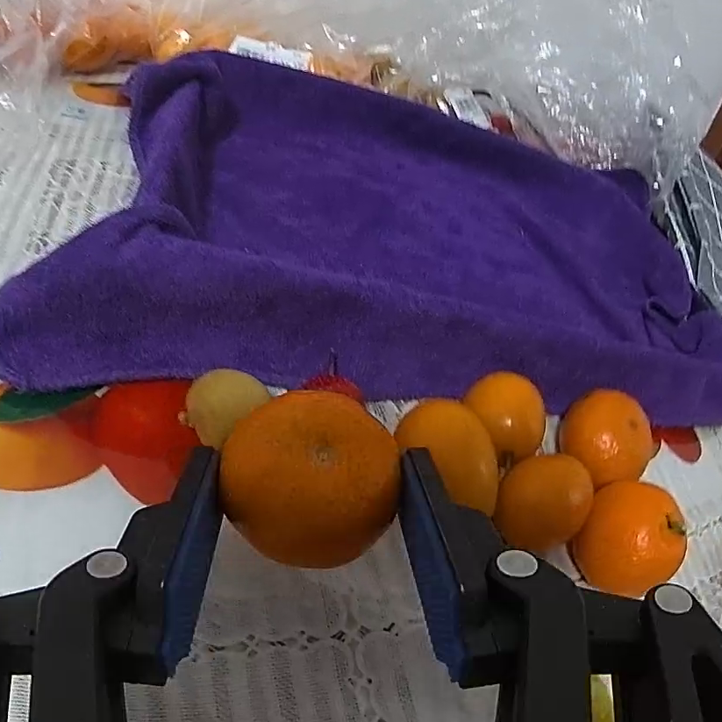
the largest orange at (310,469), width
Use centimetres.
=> 3.8
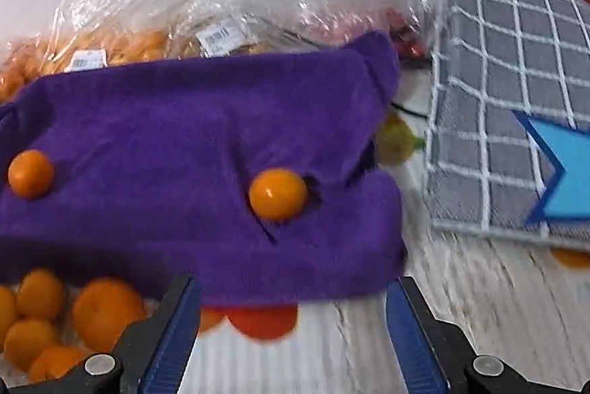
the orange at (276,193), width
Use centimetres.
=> 3.5
